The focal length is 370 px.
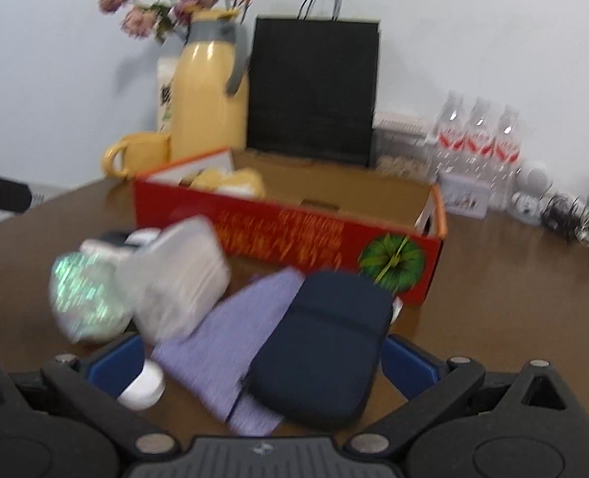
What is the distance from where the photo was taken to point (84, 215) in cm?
44.8

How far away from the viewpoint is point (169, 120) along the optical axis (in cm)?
67.8

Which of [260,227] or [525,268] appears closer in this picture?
[260,227]

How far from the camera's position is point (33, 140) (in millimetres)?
1031

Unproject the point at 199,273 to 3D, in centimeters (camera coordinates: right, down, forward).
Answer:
(-6.5, 2.4, 24.7)

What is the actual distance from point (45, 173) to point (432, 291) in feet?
4.18

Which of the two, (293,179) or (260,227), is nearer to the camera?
(260,227)

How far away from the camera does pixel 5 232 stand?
0.37 m

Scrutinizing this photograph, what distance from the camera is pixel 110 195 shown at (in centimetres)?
53.0

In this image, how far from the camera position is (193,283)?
0.24 meters

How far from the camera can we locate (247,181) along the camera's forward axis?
1.413 ft

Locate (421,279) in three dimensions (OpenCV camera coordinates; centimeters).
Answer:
(11.3, 3.5, 30.8)

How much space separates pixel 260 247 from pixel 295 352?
0.519 ft

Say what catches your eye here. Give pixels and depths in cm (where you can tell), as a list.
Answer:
- white cap [143, 389]: 18.8 cm
- dark blue pouch [320, 348]: 21.3 cm
- clear plastic container [175, 274]
- shimmering packet [89, 294]: 21.5 cm
- purple cloth [229, 338]: 23.2 cm

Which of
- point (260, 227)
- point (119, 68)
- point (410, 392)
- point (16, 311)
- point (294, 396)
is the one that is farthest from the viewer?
point (119, 68)

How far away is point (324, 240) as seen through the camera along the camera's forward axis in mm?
325

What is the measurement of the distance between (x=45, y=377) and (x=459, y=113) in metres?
0.78

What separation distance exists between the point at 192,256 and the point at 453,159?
0.61 metres
